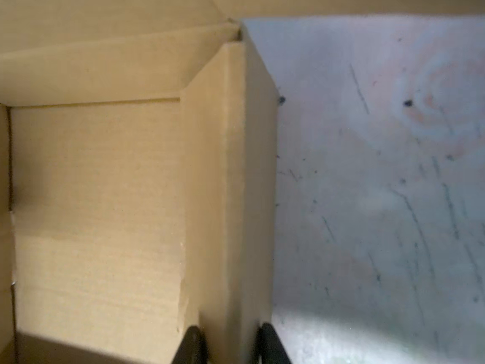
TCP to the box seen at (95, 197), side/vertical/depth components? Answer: 0.06 meters left, 0.01 meters up, 0.06 meters forward
